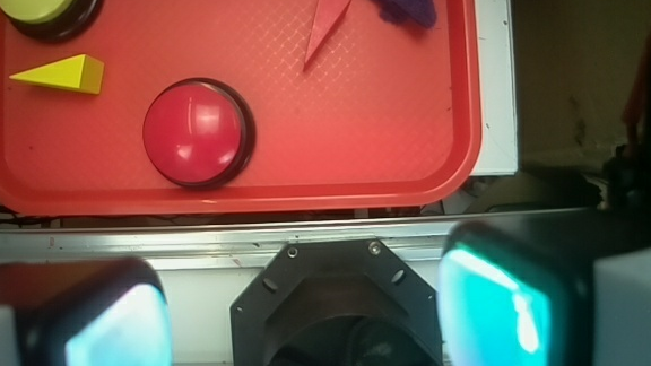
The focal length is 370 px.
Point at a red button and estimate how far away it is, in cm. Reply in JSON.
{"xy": [196, 131], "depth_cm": 26.2}
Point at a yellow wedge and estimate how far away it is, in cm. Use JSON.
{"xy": [60, 75], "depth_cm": 26.6}
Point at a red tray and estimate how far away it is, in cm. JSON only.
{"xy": [450, 38], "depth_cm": 30.0}
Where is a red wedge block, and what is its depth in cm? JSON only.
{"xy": [326, 25], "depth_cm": 27.7}
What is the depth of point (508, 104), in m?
0.306
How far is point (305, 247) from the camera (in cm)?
26.6
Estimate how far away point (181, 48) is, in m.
0.292
